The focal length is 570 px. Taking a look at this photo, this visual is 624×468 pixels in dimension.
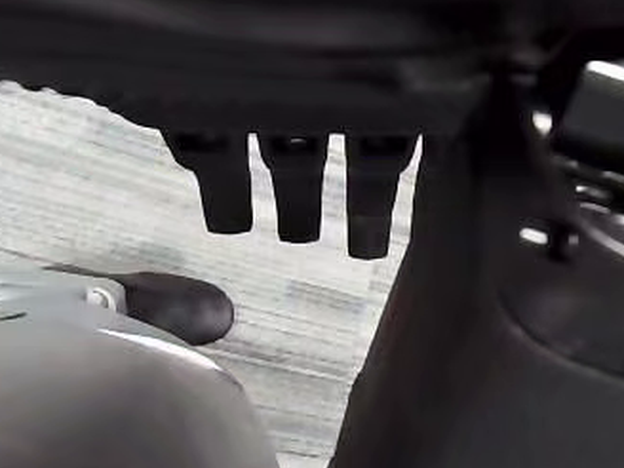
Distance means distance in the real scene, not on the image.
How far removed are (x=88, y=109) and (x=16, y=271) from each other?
0.573 feet

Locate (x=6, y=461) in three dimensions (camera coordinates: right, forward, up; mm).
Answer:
(-48, 95, -36)

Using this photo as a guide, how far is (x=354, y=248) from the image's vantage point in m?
0.168

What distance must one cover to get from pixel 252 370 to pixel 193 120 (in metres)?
0.575

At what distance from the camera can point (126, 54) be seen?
6.3 cm

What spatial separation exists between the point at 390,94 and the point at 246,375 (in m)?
0.594

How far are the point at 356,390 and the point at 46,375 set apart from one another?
6.6 cm

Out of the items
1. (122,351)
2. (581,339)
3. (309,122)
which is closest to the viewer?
(581,339)

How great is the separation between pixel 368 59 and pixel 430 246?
0.86 inches

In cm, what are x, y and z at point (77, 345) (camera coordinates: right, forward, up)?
(-5.0, 12.8, -2.4)

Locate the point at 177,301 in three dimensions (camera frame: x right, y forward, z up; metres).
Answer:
(-0.133, 0.584, -0.067)

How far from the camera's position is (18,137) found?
0.593 meters

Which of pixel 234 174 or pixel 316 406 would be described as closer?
pixel 234 174

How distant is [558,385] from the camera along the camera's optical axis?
0.055 meters

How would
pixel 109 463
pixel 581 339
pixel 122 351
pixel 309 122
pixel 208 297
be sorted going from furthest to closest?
pixel 208 297
pixel 122 351
pixel 109 463
pixel 309 122
pixel 581 339

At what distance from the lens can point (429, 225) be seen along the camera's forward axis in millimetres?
66

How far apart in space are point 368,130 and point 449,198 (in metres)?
0.019

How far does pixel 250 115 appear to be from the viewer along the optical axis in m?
0.077

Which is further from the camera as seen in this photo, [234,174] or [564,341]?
[234,174]

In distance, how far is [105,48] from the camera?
0.062 meters

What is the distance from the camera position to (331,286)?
65.7cm

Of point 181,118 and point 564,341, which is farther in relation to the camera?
point 181,118

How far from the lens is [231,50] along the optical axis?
6.1 cm
